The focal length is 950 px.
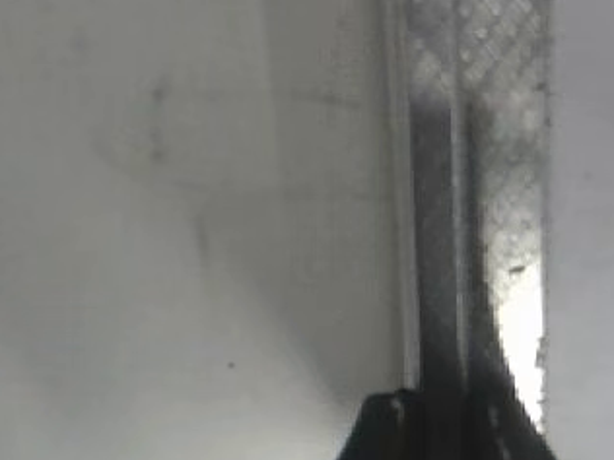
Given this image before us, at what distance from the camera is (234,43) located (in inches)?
4.15

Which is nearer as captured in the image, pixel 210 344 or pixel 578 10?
pixel 578 10

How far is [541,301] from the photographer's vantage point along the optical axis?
0.114m

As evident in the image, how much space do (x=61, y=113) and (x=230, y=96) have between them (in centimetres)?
2.1

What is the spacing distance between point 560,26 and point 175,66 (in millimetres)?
43

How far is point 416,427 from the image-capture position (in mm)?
107

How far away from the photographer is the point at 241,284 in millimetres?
118

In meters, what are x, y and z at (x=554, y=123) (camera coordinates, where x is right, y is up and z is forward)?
(0.028, 0.012, 0.106)

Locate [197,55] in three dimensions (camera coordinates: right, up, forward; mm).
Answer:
(-12, 19, 107)

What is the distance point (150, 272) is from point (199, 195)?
14mm

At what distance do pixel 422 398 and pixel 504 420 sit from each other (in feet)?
0.039

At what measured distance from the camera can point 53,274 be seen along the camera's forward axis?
4.82 inches

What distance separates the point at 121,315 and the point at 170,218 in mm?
15

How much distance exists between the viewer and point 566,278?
11.3cm

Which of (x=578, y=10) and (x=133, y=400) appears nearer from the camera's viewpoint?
(x=578, y=10)

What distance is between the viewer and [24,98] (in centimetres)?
11.4

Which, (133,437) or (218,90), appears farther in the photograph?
(133,437)

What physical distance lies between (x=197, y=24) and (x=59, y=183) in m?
0.027

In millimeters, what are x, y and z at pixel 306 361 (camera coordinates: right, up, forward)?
(0, -17, 124)

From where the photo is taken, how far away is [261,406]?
129 millimetres

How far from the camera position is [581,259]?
0.369ft
